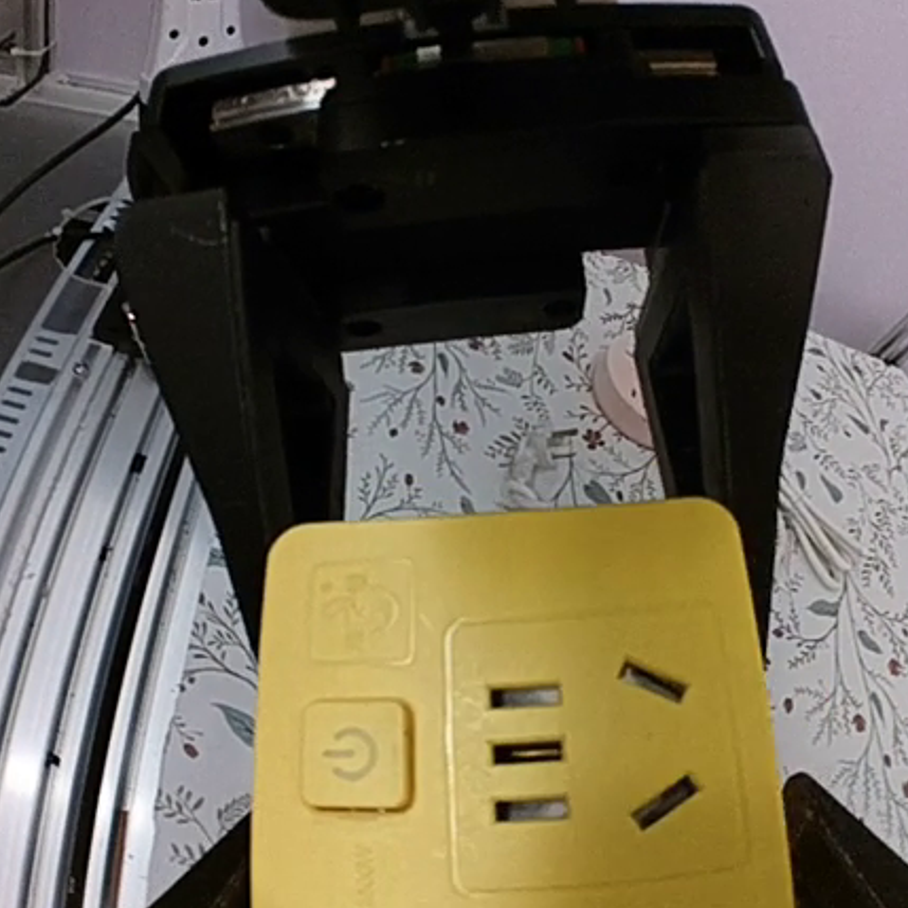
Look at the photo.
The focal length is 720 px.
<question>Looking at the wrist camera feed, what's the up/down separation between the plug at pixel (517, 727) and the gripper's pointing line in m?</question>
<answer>Up by 0.03 m</answer>
